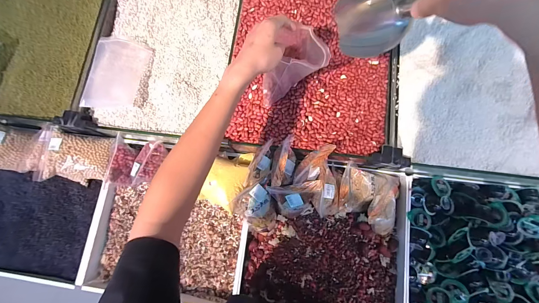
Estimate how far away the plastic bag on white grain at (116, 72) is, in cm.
64.8
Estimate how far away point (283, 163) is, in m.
0.523
